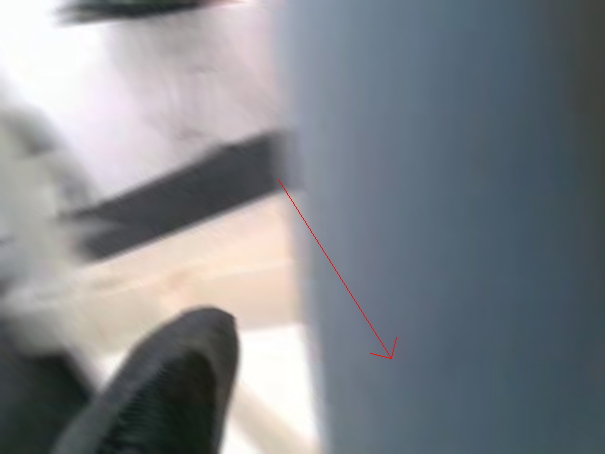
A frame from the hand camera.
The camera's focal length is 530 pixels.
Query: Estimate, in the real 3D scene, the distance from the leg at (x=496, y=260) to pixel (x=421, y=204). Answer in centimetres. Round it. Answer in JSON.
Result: {"estimate_cm": 1}
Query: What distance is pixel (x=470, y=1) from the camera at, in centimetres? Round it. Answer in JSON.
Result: {"estimate_cm": 6}
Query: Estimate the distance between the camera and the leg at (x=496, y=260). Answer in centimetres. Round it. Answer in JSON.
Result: {"estimate_cm": 6}
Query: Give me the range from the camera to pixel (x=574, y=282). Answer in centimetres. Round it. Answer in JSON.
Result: {"estimate_cm": 5}
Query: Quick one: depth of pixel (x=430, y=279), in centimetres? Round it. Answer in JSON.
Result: {"estimate_cm": 6}
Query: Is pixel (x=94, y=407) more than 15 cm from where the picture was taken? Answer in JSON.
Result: {"estimate": false}
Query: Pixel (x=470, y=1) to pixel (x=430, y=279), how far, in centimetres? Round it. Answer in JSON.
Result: {"estimate_cm": 3}
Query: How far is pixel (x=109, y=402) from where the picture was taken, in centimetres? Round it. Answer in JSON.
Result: {"estimate_cm": 7}
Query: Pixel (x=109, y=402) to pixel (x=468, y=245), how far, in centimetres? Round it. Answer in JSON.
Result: {"estimate_cm": 5}
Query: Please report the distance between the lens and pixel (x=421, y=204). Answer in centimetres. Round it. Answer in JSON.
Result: {"estimate_cm": 6}
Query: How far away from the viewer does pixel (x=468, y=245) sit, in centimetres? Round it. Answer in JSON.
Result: {"estimate_cm": 6}
